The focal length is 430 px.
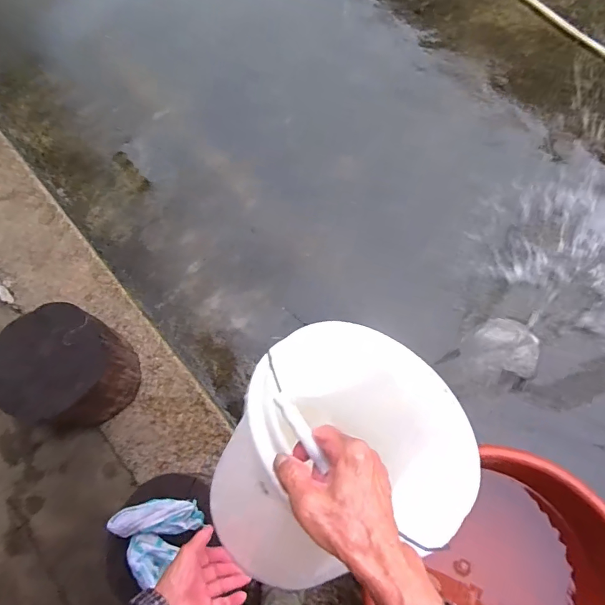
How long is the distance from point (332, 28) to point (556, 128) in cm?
104.7

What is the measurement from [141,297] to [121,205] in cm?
42.6

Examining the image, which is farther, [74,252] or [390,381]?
[74,252]

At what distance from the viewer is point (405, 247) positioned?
1.422 meters

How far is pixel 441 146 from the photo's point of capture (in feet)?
5.284

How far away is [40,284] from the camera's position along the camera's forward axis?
53.70 inches

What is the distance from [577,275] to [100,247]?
5.199ft

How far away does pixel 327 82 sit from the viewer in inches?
73.96

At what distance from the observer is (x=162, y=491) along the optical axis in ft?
2.903

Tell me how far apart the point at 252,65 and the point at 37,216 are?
1.068m

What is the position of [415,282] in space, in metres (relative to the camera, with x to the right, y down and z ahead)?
(0.360, -0.063, 1.409)

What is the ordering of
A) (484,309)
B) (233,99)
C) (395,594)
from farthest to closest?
(233,99) → (484,309) → (395,594)

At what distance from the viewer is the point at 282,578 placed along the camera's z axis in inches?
21.32

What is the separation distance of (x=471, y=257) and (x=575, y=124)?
62.5 cm

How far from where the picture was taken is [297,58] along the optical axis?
75.13 inches

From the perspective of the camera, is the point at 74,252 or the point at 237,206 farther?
the point at 237,206

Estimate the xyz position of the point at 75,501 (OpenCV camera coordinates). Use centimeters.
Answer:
(-63.5, 55.8, 116.4)

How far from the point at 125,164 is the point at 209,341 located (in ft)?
2.708

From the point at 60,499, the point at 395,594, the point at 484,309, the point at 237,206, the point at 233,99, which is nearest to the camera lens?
the point at 395,594

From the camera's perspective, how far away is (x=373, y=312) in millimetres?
1400

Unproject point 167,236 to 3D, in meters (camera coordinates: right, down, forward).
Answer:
(-0.492, -0.238, 1.555)

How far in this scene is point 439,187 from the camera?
1.443 m

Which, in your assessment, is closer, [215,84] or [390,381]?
[390,381]
